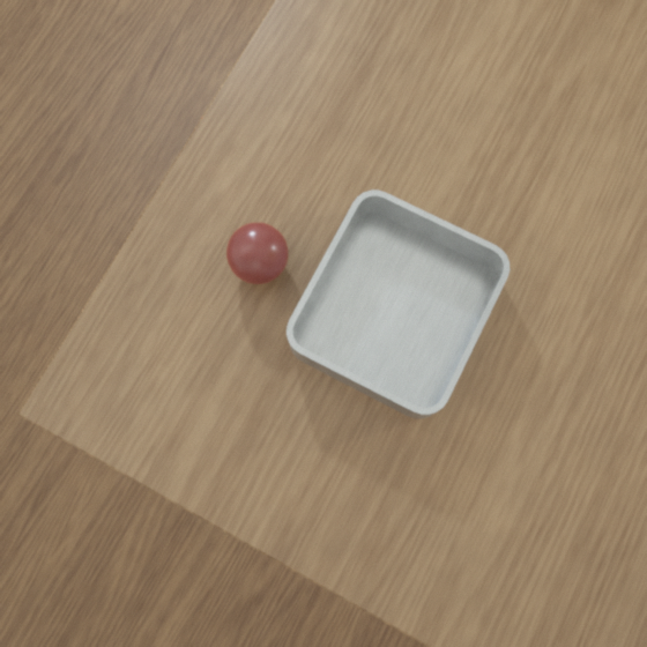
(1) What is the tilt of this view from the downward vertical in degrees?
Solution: approximately 12 deg
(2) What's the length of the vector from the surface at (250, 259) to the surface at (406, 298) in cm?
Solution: approximately 17.9 cm
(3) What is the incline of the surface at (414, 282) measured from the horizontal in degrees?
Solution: approximately 0 deg
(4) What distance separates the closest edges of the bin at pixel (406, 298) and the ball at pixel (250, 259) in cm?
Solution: approximately 3.5 cm
